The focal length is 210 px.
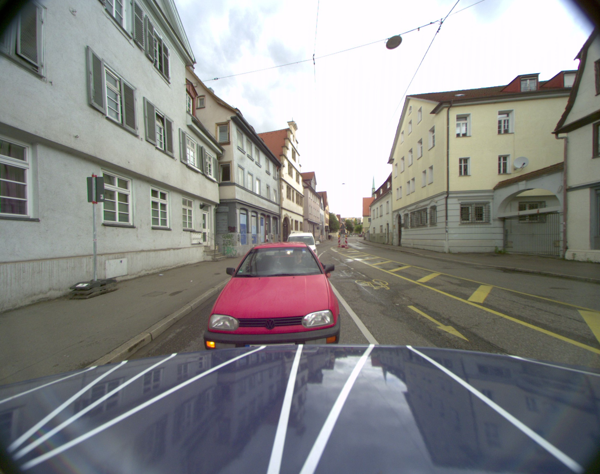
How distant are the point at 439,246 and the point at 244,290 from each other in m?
17.5

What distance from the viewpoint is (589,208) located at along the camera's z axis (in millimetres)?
9661

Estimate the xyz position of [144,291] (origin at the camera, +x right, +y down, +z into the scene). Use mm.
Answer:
(-4587, 1520, 6182)

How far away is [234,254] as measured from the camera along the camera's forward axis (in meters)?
14.2

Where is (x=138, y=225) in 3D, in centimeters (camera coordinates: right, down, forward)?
(-577, -48, 746)

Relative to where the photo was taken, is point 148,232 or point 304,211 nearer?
point 148,232

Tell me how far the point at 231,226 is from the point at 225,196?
6.95 feet

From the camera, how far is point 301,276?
13.8ft

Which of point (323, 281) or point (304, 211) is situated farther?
point (304, 211)

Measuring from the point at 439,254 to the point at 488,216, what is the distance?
419 cm

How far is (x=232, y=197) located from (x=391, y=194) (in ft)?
71.7

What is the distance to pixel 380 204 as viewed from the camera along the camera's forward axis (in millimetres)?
33623

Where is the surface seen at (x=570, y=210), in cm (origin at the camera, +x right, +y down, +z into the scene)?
(1327, -141, 1037)

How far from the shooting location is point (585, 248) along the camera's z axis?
9809 mm

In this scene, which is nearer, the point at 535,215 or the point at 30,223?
the point at 30,223

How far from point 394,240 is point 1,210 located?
95.5ft

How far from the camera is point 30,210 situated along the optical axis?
4556 mm

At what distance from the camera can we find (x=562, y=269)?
8880 mm

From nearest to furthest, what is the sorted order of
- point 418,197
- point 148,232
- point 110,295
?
point 110,295 → point 148,232 → point 418,197

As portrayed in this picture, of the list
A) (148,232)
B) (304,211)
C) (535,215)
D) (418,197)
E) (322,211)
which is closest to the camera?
(148,232)

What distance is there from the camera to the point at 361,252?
777 inches

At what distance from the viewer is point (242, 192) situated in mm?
15044

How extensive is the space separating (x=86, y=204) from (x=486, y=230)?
21178 mm
